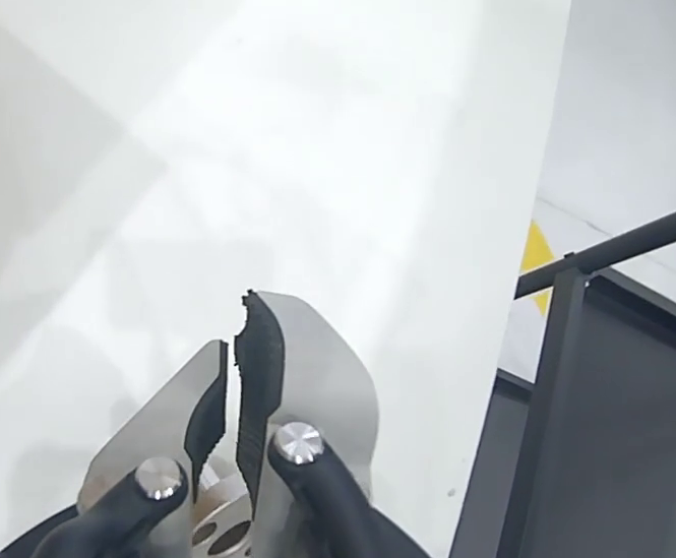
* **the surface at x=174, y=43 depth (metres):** 0.221
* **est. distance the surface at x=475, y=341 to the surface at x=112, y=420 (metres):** 0.168
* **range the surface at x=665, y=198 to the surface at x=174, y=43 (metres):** 1.455
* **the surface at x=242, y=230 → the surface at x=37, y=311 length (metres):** 0.091
